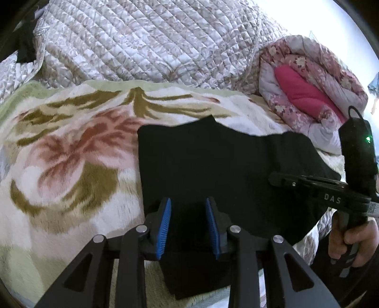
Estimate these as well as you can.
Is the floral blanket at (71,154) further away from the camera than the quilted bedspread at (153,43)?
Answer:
Nope.
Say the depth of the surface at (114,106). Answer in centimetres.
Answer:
~25 cm.
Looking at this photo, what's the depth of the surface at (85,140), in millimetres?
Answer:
~171 mm.
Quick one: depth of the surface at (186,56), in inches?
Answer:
~15 in.
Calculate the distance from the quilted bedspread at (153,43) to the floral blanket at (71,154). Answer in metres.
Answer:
~0.40 m.
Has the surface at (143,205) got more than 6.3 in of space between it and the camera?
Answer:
Nope.
